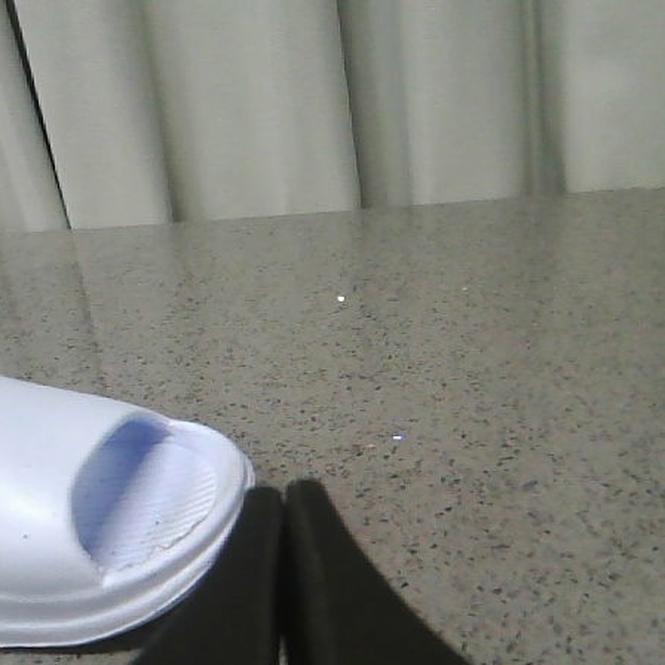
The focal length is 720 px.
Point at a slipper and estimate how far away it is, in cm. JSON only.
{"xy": [0, 520], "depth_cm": 21.0}
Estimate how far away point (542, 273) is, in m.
0.439
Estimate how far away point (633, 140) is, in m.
0.569
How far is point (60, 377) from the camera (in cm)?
38.1
